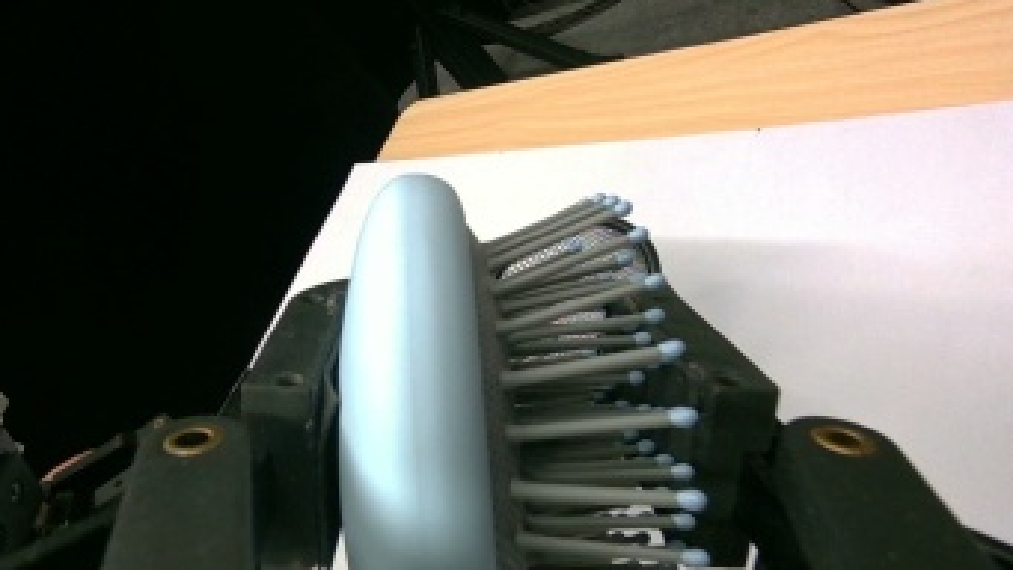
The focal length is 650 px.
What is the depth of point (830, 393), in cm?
28.3
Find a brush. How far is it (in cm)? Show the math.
Position in the image: (521, 500)
Edges: (338, 412), (695, 406)
Size in the image = sqrt((695 - 338)^2 + (412 - 406)^2) = 357 px
True size: about 4.3 cm
Distance from the camera = focal length * true size / size in the image = 650 * 4.3 / 357 = 7.8 cm
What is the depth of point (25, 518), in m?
0.23
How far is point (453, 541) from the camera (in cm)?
6.7
